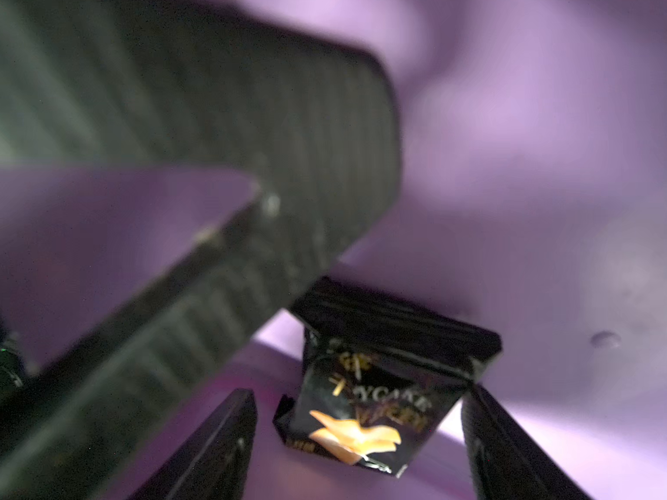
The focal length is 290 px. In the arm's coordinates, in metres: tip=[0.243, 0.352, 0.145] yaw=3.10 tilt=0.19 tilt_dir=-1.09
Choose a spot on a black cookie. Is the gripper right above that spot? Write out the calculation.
Black cookie: at (382, 421)
Going straight down, the gripper lands at: (361, 413)
Offset right in the image ≈ 0.007 m
Offset up in the image ≈ -0.003 m
Image right, in the arm's axes = (cos(yaw), sin(yaw)) = (cos(3.10), sin(3.10)) = (-0.999, 0.042)
Image up, in the arm's axes = (-sin(yaw), cos(yaw)) = (-0.042, -0.999)
Move = offset right × image right + offset up × image up = 0.007 × (-0.999, 0.042) + (-0.003) × (-0.042, -0.999) = (-0.007, 0.003) m
Target = tip + move = (0.243, 0.352) + (-0.007, 0.003) = (0.236, 0.355) m
Length of the move = √((-0.007)² + 0.003²) = 0.008 m
Lined up (within 0.02 m)? 0.008 < 0.02, so yes
